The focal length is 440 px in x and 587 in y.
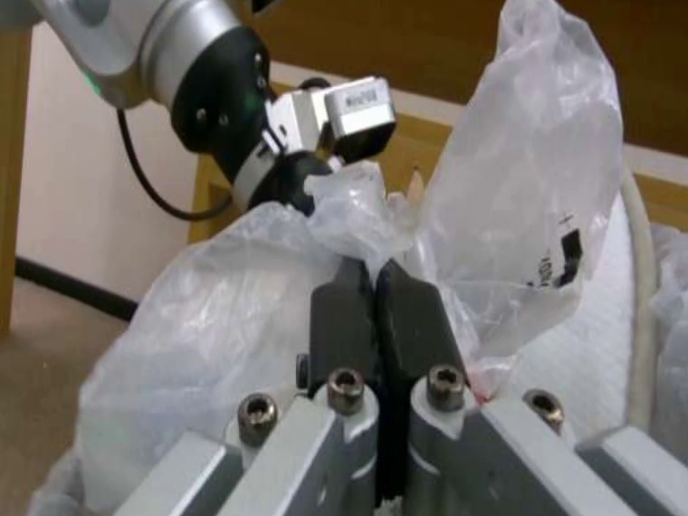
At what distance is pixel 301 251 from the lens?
15.1 cm

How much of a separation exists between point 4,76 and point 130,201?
33.2 cm

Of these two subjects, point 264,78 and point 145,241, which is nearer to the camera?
point 264,78

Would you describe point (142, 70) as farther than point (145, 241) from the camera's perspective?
No

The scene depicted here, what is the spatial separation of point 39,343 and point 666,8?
1.318m

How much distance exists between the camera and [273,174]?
240 millimetres

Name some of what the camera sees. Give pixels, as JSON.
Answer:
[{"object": "crumpled clear plastic wrapper", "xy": [526, 176]}, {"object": "crinkled white liner", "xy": [163, 329]}]

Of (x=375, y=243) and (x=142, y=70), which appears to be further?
(x=142, y=70)

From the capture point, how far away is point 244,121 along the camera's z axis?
0.807 ft

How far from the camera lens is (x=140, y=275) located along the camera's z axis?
1162 mm

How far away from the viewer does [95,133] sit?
113.6cm

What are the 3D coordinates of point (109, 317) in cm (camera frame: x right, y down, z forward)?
(-66.6, 12.7, 121.2)

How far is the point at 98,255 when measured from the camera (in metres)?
1.185

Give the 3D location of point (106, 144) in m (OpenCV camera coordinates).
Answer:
(-0.625, -0.224, 1.135)

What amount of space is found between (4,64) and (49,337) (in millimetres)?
478

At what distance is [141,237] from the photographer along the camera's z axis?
1.148 m

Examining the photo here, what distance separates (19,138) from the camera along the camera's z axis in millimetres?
962

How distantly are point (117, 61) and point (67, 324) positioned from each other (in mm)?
1073
